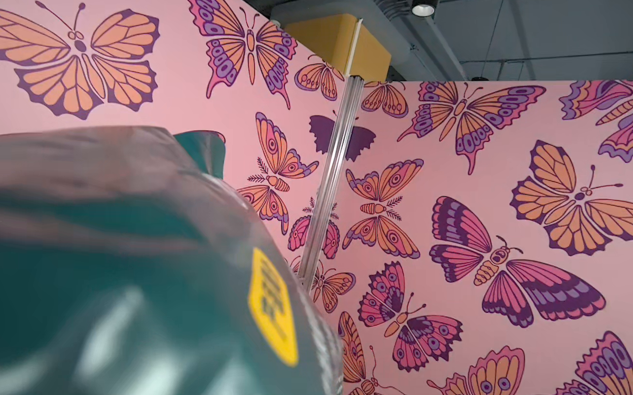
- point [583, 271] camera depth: 23.1 in.
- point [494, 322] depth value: 25.5 in.
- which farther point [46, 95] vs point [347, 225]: Point [347, 225].
